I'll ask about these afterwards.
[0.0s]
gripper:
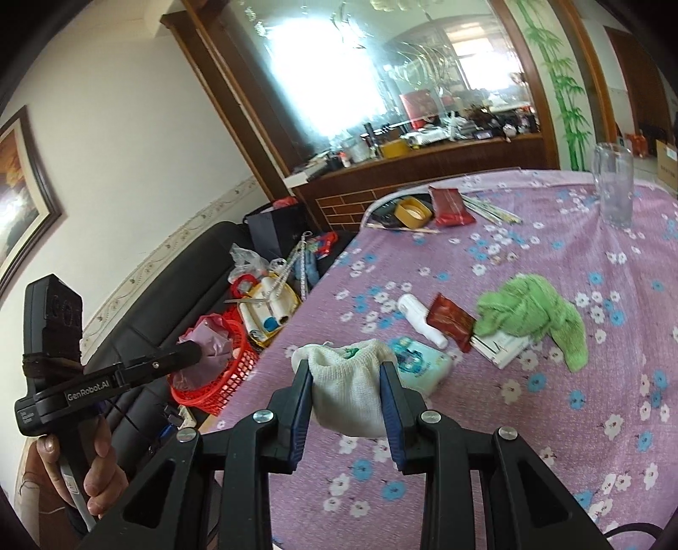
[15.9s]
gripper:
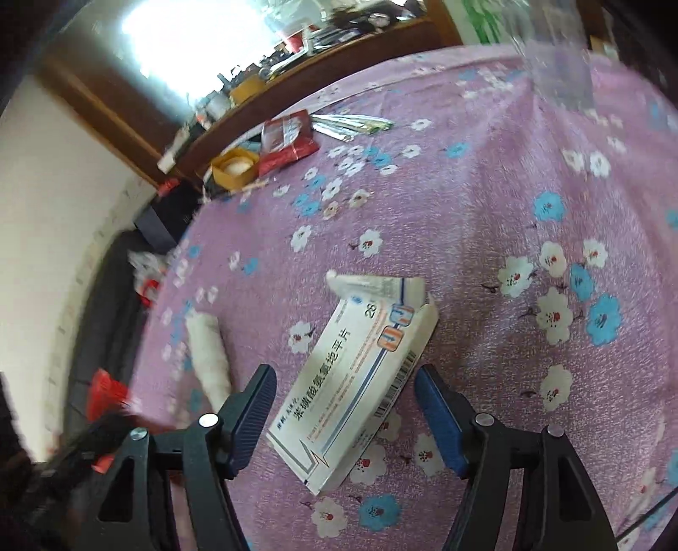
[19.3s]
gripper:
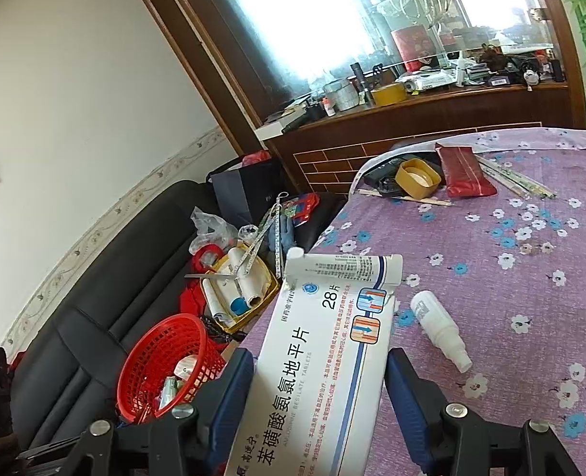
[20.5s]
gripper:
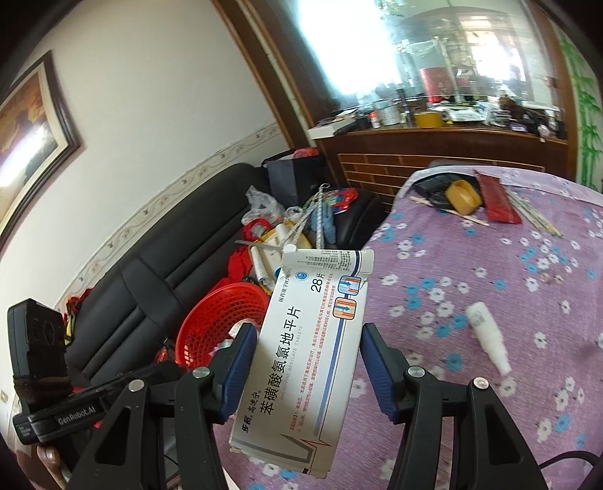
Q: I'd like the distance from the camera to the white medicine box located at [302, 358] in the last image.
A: approximately 10.7 cm
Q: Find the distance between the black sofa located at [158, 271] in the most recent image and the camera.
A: approximately 100.1 cm
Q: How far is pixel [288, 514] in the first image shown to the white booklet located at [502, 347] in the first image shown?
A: approximately 29.6 cm
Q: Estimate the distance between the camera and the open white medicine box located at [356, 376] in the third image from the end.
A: approximately 12.5 cm
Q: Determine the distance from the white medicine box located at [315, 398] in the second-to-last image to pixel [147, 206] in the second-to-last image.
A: approximately 147.0 cm
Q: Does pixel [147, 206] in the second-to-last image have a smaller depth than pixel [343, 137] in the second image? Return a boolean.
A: false
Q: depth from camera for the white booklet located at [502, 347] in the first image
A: approximately 24.3 cm
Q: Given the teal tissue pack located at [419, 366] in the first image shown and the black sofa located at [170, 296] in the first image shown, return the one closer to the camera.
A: the teal tissue pack
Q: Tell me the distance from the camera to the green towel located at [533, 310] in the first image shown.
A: approximately 20.9 cm
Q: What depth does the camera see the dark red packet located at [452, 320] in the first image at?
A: approximately 27.9 cm
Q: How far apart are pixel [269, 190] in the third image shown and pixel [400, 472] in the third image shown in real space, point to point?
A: approximately 125.8 cm
